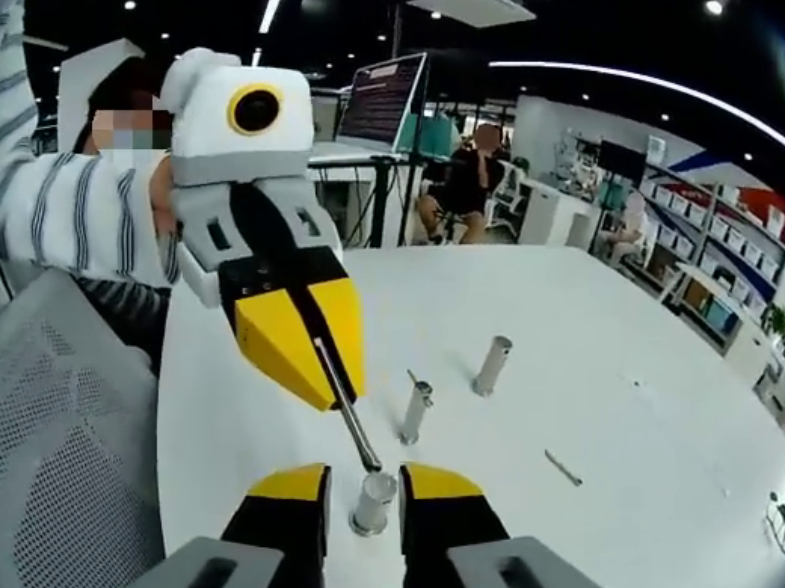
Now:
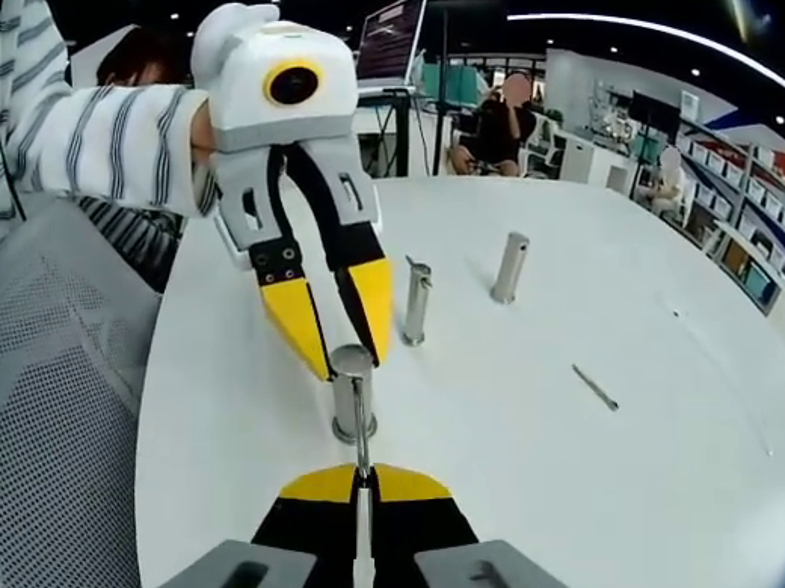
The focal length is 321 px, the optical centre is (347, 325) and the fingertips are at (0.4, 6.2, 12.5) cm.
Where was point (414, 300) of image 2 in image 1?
[414, 411]
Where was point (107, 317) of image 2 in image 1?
[109, 404]
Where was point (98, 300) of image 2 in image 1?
[99, 386]
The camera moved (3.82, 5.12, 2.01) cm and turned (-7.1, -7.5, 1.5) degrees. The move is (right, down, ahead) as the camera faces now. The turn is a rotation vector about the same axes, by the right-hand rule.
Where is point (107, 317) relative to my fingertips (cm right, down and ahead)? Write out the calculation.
Same point in image 1: (109, 404)
Lens distortion: large, but it has little effect on this depth
With the camera's turn undone = (109, 404) rotated by (7.1, 7.5, -1.5) degrees = (174, 363)
Disparity in x = 174 - 107 = 67 px
Pixels from centre = 174 - 347 = -173 px
Depth = (focal length * move right - pixels from centre * move ahead) / disparity = (321 * 3.82 - (-173) * 2.01) / 67 = (1226.22 - (-347.73)) / 67 = 1573.95 / 67 = 23.5 cm
Right of the camera ~ -22.2 cm
Down from the camera ~ -0.8 cm
From the fingertips = (right, down, depth) - fingertips = (-22.2, -0.8, 23.5) - (0.4, 6.2, 12.5) = (-22.6, -7.0, 11.0) cm
Between the fingers? no
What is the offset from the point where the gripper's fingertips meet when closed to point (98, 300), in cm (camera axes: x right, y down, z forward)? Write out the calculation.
Same point in image 1: (99, 386)
Lens distortion: too large to triangulate
Depth ~ 22.3 cm
Right of the camera ~ -22.4 cm
Down from the camera ~ -2.2 cm
From the fingertips = (right, down, depth) - fingertips = (-22.4, -2.2, 22.3) - (0.4, 6.2, 12.5) = (-22.8, -8.4, 9.8) cm
Between the fingers? no
